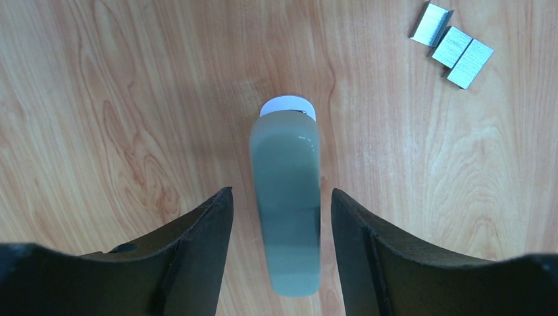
### how far away is the surface at column 123, row 266 from the camera in this shot
Round it.
5 centimeters

### Where along the depth axis is the surface at column 522, row 56, counting from the camera? Round it.
14 centimeters

### Tell me which of the surface at column 67, row 175 and the surface at column 155, row 21 sits nearer to the lens.
the surface at column 155, row 21

### The surface at column 430, row 85 or the surface at column 416, row 232: which one is farther away from the camera?
the surface at column 416, row 232

### How far into the scene is the surface at column 312, row 70, counting from the camera? Round it.
15 centimeters

### What distance is there between the surface at column 416, row 232 and the surface at column 123, row 266? Round it.
18 centimeters

